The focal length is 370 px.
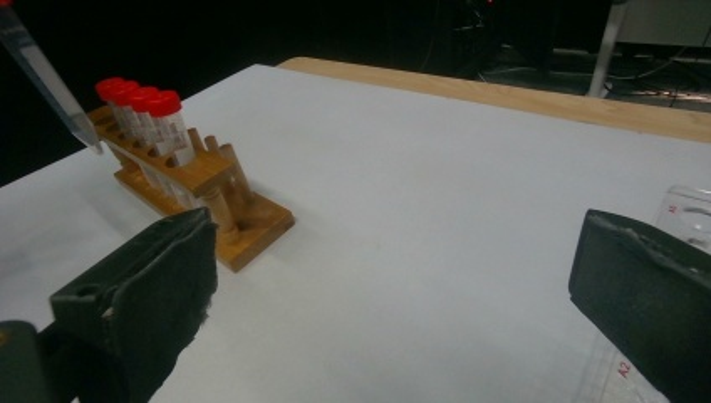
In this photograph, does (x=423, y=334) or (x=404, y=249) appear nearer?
(x=423, y=334)

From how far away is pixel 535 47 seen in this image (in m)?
1.61

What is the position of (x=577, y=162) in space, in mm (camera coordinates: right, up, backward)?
(198, 35, -323)

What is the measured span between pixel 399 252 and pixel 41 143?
38.30 inches

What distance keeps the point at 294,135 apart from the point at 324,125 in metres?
0.04

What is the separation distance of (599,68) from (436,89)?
1305mm

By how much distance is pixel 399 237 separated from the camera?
289 mm

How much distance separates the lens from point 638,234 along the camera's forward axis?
7.0cm

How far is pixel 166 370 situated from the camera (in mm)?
66

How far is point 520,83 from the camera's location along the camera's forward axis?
69.88 inches

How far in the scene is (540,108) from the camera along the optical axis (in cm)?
43.7

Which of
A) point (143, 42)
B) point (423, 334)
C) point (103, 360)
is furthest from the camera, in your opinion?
point (143, 42)

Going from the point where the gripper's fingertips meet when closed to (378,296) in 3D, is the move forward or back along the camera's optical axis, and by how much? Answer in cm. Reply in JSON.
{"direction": "forward", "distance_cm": 13.8}

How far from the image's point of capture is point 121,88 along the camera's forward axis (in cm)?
26.7

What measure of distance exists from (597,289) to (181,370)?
0.24m

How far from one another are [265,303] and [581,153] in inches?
11.92

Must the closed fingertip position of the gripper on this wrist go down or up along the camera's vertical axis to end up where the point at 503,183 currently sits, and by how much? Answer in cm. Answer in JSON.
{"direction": "up", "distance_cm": 2.1}

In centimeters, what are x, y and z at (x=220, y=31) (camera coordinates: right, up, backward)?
(-46.1, 58.4, -124.6)

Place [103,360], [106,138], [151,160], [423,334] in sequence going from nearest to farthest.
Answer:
[103,360] → [423,334] → [151,160] → [106,138]

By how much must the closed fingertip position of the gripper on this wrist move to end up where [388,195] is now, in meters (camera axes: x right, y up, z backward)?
(0.021, 0.011, -0.218)

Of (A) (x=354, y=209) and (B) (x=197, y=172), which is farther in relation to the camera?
(A) (x=354, y=209)

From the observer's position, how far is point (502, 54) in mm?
2061

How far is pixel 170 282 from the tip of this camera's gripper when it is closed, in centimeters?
6.3

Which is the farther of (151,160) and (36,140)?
(36,140)

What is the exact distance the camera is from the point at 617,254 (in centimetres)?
7.2

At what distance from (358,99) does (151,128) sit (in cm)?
28.7

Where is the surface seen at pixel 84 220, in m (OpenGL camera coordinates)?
(-0.282, -0.021, -0.378)
